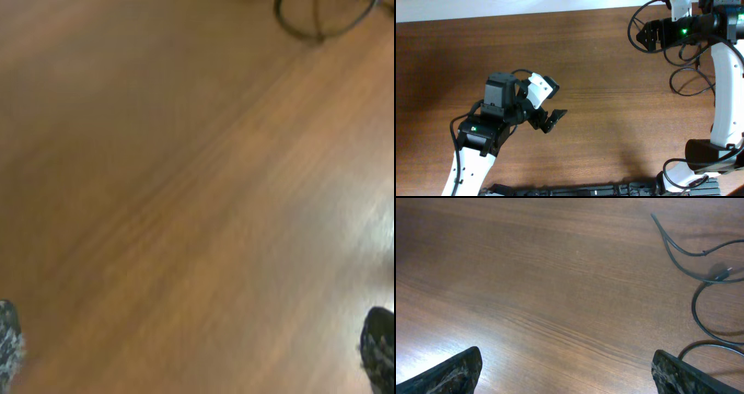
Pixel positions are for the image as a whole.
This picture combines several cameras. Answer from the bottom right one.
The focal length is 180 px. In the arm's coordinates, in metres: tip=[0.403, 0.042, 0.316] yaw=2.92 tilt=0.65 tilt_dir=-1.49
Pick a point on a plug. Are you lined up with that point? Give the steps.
Plug: at (721, 274)
Going straight down, the gripper lands at: (600, 336)
Offset right in the picture ≈ 0.255 m
Offset up in the picture ≈ 0.128 m
Picture right, in the arm's axes = (cos(yaw), sin(yaw)) = (cos(2.92), sin(2.92)) = (-0.976, 0.220)
Picture up, in the arm's axes = (-sin(yaw), cos(yaw)) = (-0.220, -0.976)
Move = offset right × picture right + offset up × picture up = 0.255 × (-0.976, 0.220) + 0.128 × (-0.220, -0.976) = (-0.277, -0.069) m
New position = tip + move = (0.403, 0.042) + (-0.277, -0.069) = (0.126, -0.027) m
Length of the move = √((-0.277)² + (-0.069)²) = 0.285 m
Lined up (within 0.02 m)? 0.285 ≥ 0.02, so no
